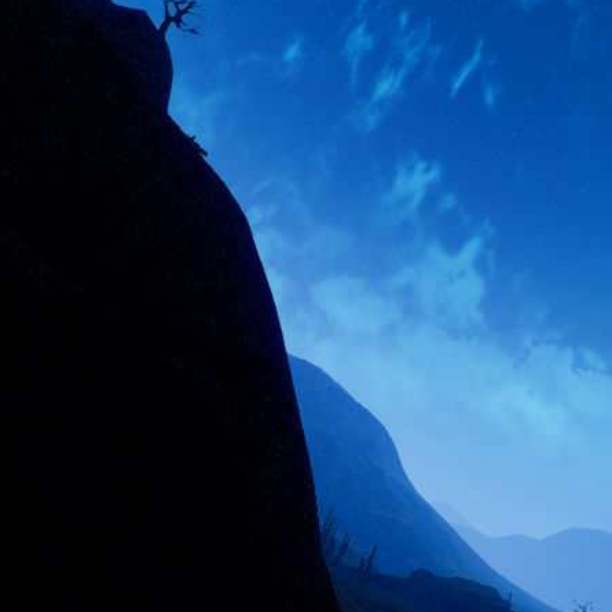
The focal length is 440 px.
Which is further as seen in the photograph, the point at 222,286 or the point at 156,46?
the point at 156,46

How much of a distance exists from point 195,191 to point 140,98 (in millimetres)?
3230

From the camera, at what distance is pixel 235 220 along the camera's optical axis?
15119mm

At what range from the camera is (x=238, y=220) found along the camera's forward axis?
50.0ft

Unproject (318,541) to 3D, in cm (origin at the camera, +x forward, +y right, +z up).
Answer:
(1243, 38, -607)

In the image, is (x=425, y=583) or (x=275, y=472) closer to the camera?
(x=275, y=472)

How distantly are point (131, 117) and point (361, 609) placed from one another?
1220 inches

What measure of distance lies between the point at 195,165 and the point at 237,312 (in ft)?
17.9

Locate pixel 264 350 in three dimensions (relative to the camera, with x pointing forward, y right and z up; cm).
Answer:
(1371, -121, -120)

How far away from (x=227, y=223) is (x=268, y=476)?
797cm

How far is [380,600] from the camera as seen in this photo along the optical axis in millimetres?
42475

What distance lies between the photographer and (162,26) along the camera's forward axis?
81.9ft

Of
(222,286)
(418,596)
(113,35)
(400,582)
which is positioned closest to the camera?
(222,286)

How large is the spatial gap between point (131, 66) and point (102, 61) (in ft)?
5.92

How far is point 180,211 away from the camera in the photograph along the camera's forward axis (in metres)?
13.7

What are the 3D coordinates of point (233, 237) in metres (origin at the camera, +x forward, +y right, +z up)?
(14.74, -2.40, 2.41)

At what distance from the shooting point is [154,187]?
44.0ft

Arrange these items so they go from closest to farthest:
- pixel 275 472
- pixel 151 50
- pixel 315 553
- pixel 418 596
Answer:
pixel 275 472 → pixel 315 553 → pixel 151 50 → pixel 418 596

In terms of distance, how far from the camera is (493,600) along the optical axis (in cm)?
5514

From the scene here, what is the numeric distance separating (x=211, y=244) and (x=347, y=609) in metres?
21.4

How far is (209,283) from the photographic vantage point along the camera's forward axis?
1328 cm

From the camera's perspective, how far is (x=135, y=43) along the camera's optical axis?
65.8ft

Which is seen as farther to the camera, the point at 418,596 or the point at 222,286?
the point at 418,596
